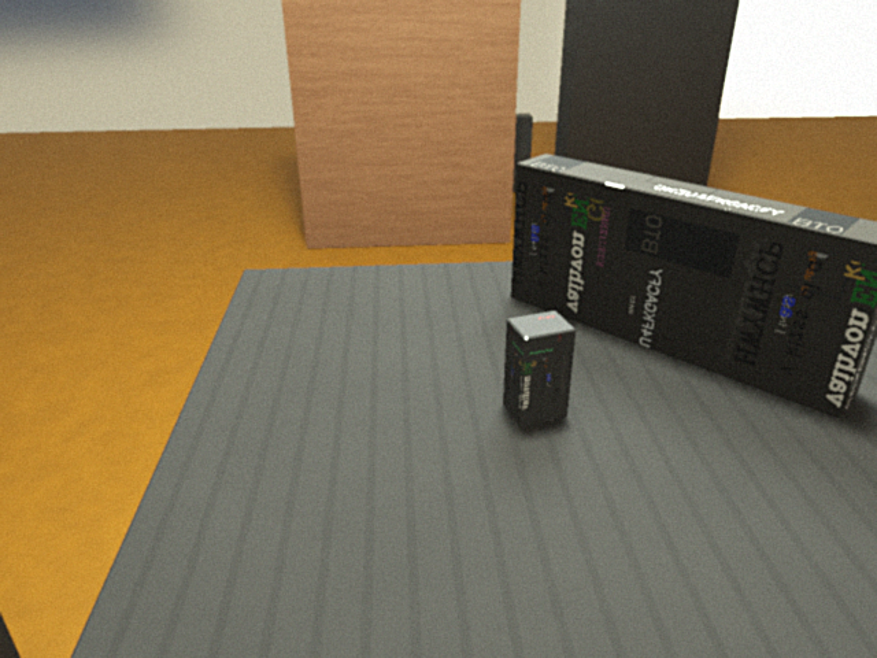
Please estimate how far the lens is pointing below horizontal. roughly 28 deg
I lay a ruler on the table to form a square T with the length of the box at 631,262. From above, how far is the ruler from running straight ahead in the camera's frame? roughly 43 deg
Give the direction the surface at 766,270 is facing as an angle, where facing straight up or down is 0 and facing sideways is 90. roughly 90 deg
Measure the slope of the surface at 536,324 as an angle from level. roughly 0 deg
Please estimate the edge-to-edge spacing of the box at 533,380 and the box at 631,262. roughly 87 mm
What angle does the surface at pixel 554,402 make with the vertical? roughly 0 deg
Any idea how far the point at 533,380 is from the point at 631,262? roughly 121 mm
